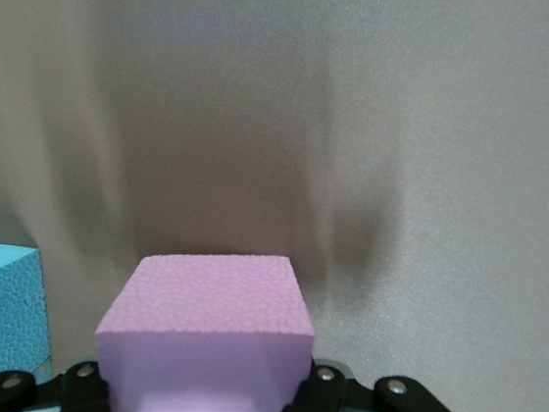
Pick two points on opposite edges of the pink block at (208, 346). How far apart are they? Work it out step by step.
True size: about 5.9 cm
Edge pixels: (98, 346), (312, 346)
Size in the image = 312 - 98 = 214 px
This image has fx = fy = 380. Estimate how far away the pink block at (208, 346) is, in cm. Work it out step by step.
Distance = focal length * true size / size in the image = 380 * 5.9 / 214 = 10.5 cm
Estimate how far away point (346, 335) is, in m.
0.16
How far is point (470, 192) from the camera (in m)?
0.14
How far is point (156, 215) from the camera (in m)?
0.16
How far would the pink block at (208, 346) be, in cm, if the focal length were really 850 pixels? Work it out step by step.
Distance = focal length * true size / size in the image = 850 * 5.9 / 214 = 23.4 cm
